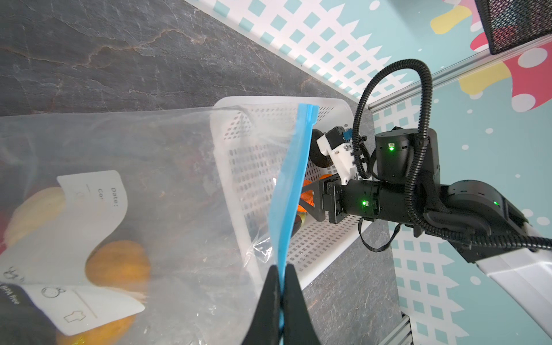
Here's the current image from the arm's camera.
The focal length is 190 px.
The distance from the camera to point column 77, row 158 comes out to 23.0 centimeters.
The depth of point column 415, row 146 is 23.3 centimeters.
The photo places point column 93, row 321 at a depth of 17.7 centimeters.
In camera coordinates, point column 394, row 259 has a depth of 70.0 centimeters.
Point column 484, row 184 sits 22.4 centimeters from the camera.
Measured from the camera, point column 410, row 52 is 56.2 centimeters away.
